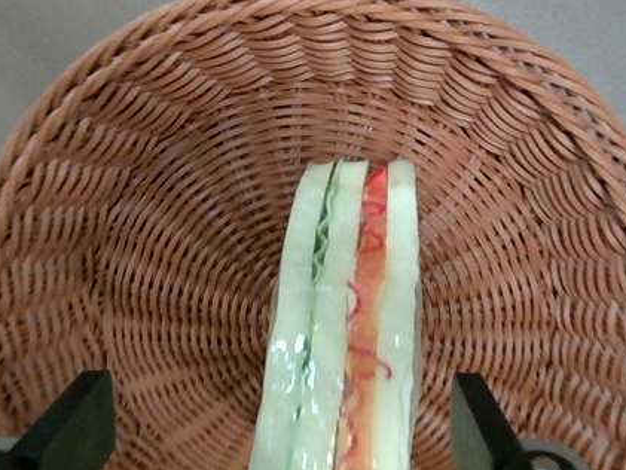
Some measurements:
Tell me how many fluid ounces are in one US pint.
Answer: 16 US fluid ounces
Depth difference? point (289, 400) vs. point (8, 458). Answer in inches.
Answer: 3.1 inches
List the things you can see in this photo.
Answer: A woven basket, a sandwich-like item, two dark gripper fingers and a grey surface are in view.
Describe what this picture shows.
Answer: A pale, layered sandwich-like item with green and orange-red fillings lies in a round woven brown basket, with dark gripper fingers at the lower edges.
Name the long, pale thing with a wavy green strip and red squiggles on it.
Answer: It looks like a toy or wrapped sandwich with layered fillings.
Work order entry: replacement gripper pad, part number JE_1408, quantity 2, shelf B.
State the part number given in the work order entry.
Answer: The part number is JE_1408.
